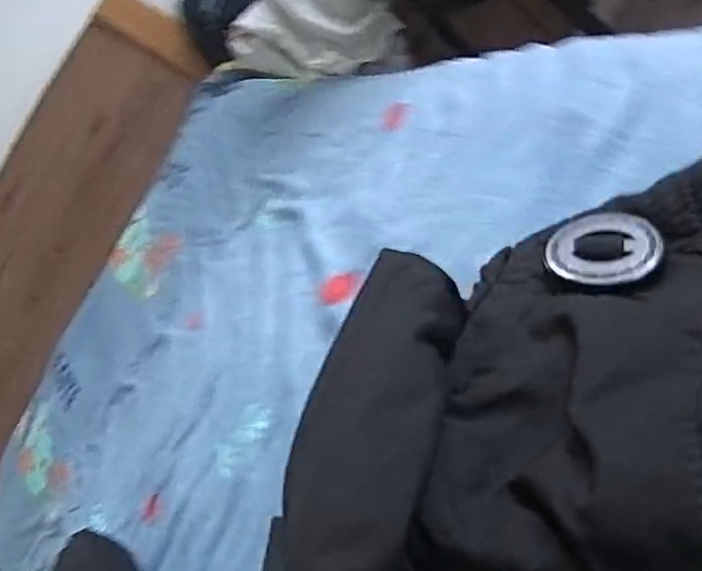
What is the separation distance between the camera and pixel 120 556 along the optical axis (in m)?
0.547

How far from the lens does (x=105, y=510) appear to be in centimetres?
81.6

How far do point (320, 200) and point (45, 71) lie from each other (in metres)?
1.170

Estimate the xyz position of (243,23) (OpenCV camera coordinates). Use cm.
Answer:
(-23.5, -59.6, 130.4)

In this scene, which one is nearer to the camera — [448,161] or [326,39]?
[448,161]

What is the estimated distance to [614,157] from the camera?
32.4 cm

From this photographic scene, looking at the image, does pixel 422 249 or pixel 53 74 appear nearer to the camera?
pixel 422 249

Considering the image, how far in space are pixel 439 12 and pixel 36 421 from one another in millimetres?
1321

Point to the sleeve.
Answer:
[562, 419]

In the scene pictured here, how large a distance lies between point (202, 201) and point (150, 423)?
0.502 metres

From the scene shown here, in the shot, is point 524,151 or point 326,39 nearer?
point 524,151

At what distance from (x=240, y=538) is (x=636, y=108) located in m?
0.417

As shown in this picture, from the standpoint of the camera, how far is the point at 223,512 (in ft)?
1.635

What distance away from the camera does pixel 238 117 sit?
123.4 cm

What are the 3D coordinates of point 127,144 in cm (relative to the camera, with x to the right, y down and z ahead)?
(-57.2, -37.9, 151.9)

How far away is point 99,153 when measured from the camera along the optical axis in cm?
150.5

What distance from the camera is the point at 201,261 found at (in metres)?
1.035

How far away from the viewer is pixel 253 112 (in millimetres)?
1216
